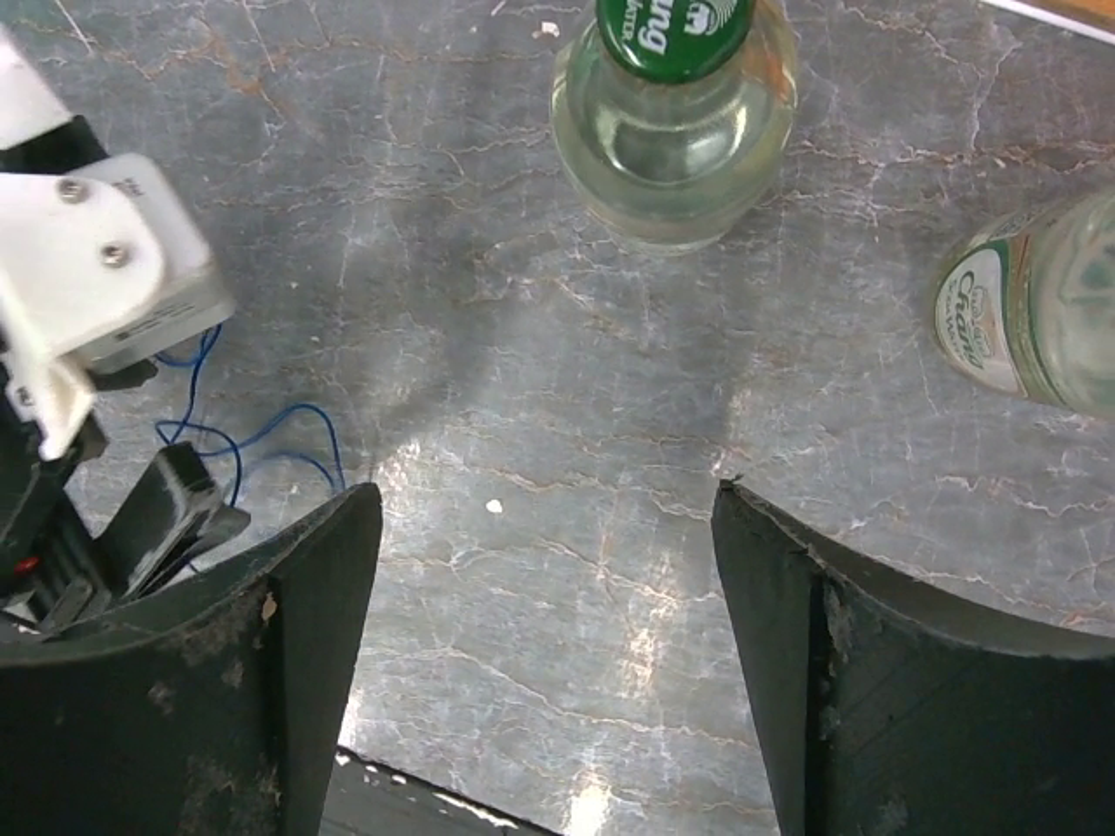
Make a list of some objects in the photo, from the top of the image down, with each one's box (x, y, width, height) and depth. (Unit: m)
clear glass bottle: [551, 0, 245, 254], 0.135 m
clear glass bottle: [934, 186, 181, 234], 0.182 m

